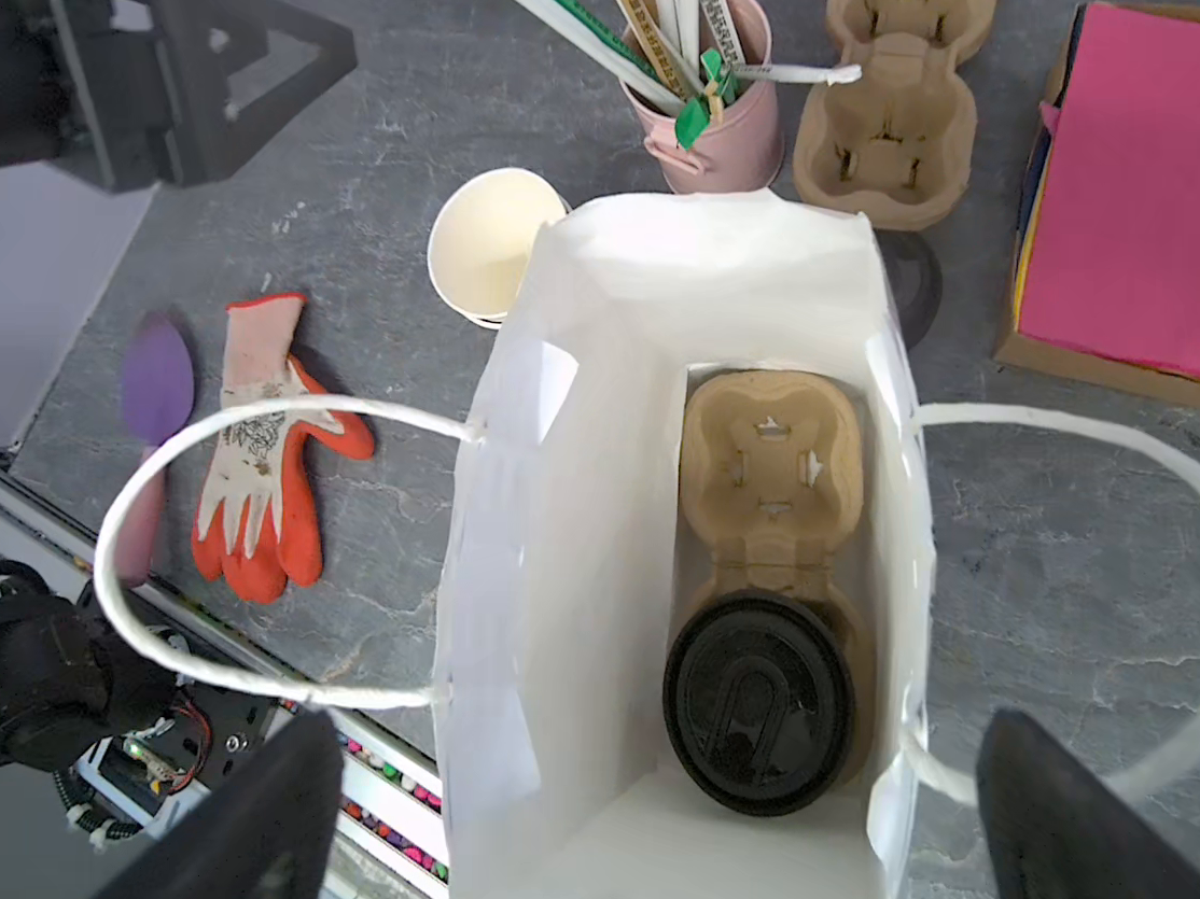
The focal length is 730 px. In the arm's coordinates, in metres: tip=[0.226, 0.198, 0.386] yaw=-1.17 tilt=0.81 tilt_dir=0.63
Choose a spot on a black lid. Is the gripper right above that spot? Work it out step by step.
Black lid: at (756, 693)
Going straight down, the gripper lands at: (784, 647)
Gap right in the picture ~ -0.013 m
Gap up in the picture ~ -0.018 m
Picture right, in the arm's axes = (cos(yaw), sin(yaw)) = (cos(-1.17), sin(-1.17)) = (0.390, -0.921)
Picture up, in the arm's axes = (-sin(yaw), cos(yaw)) = (0.921, 0.390)
Move = gap right * picture right + gap up * picture up = -0.013 * (0.390, -0.921) + (-0.018) * (0.921, 0.390) = (-0.022, 0.005) m
Target = tip + move = (0.226, 0.198) + (-0.022, 0.005) = (0.204, 0.203) m
Length of the move = sqrt((-0.022)**2 + 0.005**2) = 0.023 m
Lined up (within 0.02 m)? 0.023 >= 0.02, so no
